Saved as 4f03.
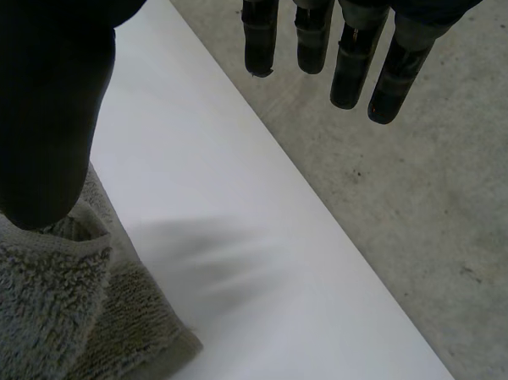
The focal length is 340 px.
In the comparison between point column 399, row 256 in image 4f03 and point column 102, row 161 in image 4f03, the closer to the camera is point column 102, row 161 in image 4f03.
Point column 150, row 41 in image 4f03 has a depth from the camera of 52.1 centimetres.
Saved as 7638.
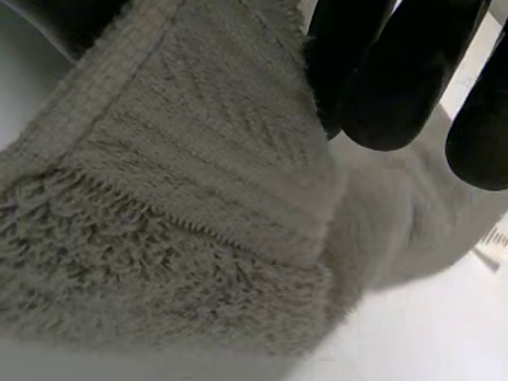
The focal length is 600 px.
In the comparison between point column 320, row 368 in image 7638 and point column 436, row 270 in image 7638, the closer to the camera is point column 320, row 368 in image 7638.
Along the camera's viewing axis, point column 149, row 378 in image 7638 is 18.6 centimetres out.
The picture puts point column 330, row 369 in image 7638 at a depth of 22.7 centimetres.
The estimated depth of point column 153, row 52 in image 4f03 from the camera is 50.0 centimetres.
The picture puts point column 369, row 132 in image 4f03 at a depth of 53.7 centimetres.
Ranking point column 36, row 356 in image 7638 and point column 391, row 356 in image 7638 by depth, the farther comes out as point column 391, row 356 in image 7638.
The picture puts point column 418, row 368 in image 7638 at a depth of 25.3 centimetres.
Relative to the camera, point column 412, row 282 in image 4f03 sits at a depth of 50.3 centimetres.
